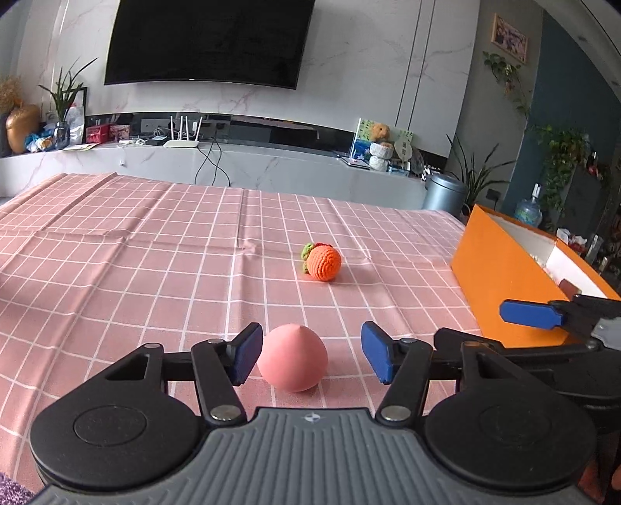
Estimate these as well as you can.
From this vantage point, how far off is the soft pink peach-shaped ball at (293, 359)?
19.1 centimeters or so.
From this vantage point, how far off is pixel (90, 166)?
128.3 centimeters or so.
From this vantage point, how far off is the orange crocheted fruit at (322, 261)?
33.8 centimeters or so.
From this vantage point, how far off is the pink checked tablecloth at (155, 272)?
30.6 centimeters or so.
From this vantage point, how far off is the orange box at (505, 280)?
28.9 centimeters or so.
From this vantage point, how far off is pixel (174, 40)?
116.2 centimeters or so.
